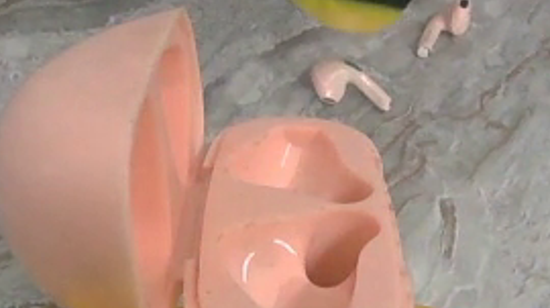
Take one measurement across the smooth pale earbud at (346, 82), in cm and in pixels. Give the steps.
Actual size ≈ 2.7 cm
Opposite edges: (313, 78), (381, 88)
Size in the image = √((381 − 313)² + (88 − 78)²) = 69 px
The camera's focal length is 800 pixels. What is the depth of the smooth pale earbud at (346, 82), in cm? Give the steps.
Distance = focal length × actual size ÷ size in the image = 800 × 2.7 ÷ 69 = 31.3 cm
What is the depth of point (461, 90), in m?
0.319
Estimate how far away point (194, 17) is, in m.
0.335
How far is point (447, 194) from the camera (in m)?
0.284
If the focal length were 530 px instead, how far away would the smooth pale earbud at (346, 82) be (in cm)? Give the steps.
Distance = focal length × actual size ÷ size in the image = 530 × 2.7 ÷ 69 = 20.7 cm
